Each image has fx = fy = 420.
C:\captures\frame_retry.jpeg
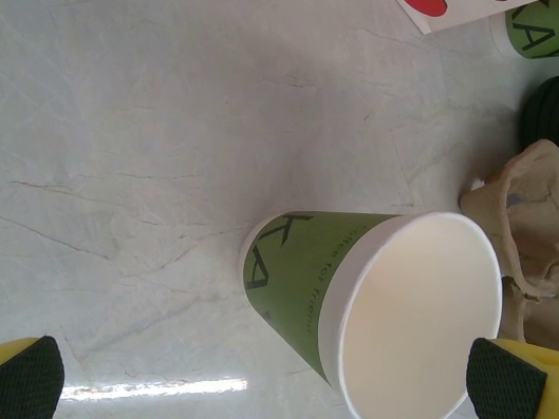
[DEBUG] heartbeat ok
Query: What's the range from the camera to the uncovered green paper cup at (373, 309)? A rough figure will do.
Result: 212 mm
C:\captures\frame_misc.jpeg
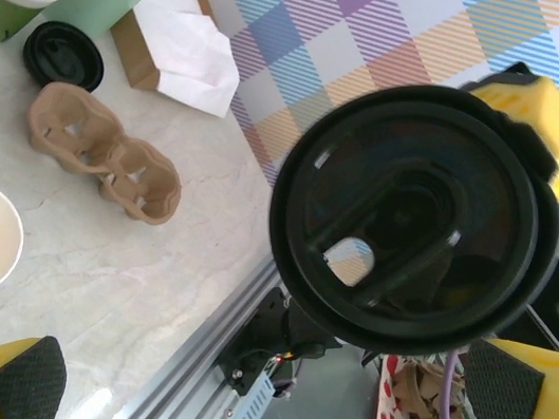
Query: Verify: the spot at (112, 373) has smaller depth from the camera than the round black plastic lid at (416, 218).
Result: Nope
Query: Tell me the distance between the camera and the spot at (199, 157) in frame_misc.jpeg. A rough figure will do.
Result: 683 mm
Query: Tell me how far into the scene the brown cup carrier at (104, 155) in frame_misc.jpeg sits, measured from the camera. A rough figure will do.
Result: 475 mm
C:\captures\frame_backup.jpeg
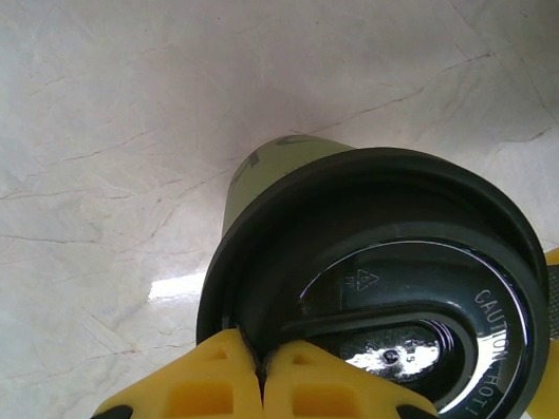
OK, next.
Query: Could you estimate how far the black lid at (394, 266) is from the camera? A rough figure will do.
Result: 85 mm
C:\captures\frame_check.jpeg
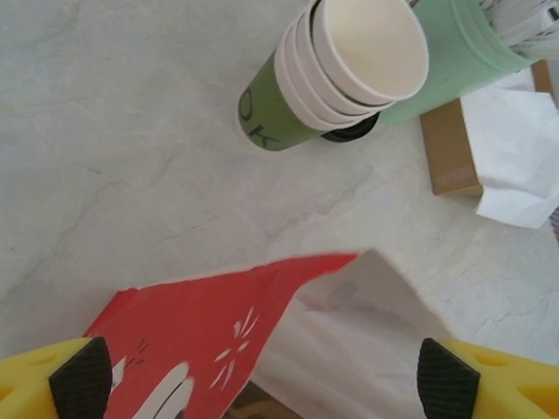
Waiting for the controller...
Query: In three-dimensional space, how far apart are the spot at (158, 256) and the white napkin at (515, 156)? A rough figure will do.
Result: 446 mm
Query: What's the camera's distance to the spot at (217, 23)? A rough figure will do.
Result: 389 mm
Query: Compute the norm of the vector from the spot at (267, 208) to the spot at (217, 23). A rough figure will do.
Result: 182 mm
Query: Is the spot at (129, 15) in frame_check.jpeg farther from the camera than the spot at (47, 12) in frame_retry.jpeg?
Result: Yep
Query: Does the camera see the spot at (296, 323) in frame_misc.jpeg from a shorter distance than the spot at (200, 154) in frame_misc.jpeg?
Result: Yep
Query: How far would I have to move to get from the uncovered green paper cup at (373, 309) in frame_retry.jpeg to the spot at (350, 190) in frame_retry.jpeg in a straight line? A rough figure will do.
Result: 88 mm
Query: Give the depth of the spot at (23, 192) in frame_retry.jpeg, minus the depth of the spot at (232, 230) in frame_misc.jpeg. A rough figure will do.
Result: -517 mm
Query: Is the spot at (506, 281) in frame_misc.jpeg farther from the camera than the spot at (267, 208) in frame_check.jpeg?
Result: Nope
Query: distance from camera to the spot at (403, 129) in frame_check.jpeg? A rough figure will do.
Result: 494 mm
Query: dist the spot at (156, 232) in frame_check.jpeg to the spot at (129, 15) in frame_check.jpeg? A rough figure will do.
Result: 188 mm
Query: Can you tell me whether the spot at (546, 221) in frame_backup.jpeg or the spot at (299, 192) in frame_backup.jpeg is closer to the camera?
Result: The spot at (299, 192) in frame_backup.jpeg
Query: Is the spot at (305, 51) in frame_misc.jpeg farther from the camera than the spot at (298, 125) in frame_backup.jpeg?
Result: Yep
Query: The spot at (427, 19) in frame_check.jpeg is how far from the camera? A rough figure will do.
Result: 372 mm
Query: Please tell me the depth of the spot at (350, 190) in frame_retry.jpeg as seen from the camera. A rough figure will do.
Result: 274 mm
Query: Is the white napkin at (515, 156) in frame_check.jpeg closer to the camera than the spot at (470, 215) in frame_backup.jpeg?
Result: Nope
